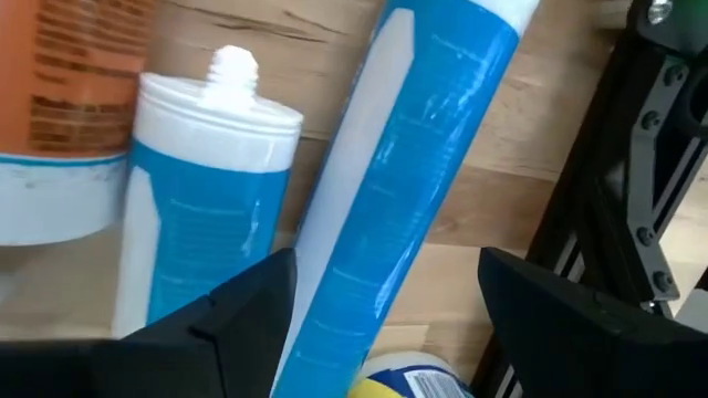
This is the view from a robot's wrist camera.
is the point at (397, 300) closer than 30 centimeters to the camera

yes

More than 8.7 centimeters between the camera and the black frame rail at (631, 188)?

yes

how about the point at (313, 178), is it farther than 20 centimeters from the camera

no

